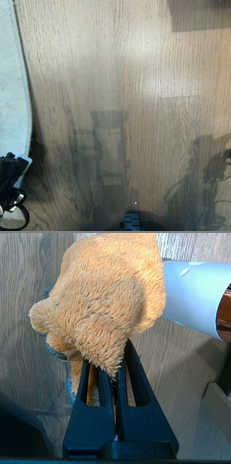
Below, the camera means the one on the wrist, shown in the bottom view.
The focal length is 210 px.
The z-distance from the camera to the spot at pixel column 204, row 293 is 20 centimetres.
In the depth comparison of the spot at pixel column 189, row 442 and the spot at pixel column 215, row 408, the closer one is the spot at pixel column 215, row 408.
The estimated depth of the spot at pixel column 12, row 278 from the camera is 36 centimetres.
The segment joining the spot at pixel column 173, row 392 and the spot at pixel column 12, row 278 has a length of 41 centimetres.
